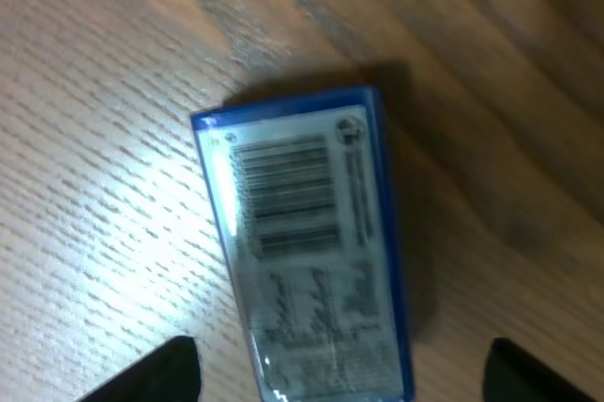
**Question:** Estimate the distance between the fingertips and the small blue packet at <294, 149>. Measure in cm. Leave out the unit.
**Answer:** 4.6

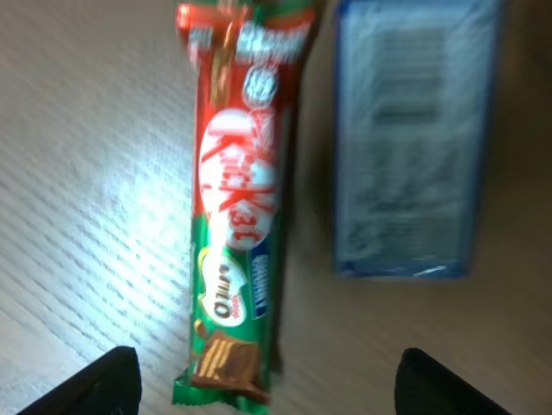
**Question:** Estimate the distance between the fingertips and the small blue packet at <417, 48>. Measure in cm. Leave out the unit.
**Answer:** 8.7

